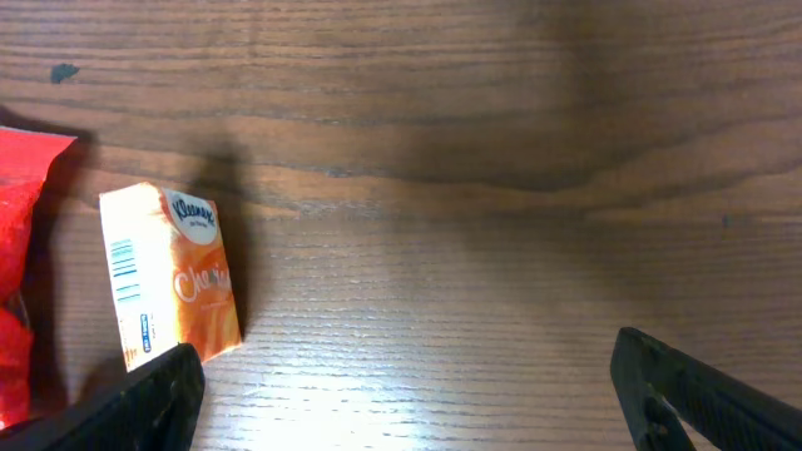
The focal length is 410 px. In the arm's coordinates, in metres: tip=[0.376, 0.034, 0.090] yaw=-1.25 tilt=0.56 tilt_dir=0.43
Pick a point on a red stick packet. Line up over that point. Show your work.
Red stick packet: at (29, 149)
Going straight down, the gripper lands at: (412, 324)
Offset right in the picture ≈ -0.183 m
Offset up in the picture ≈ 0.081 m
Picture right, in the arm's axes = (cos(yaw), sin(yaw)) = (cos(-1.25), sin(-1.25)) = (0.315, -0.949)
Picture up, in the arm's axes = (-sin(yaw), cos(yaw)) = (0.949, 0.315)
Move = offset right × picture right + offset up × picture up = -0.183 × (0.315, -0.949) + 0.081 × (0.949, 0.315) = (0.019, 0.199) m
Target = tip + move = (0.376, 0.034) + (0.019, 0.199) = (0.395, 0.233) m
Distance to move = √(0.019² + 0.199²) = 0.200 m
Already lined up (within 0.02 m)? 0.200 ≥ 0.02, so no
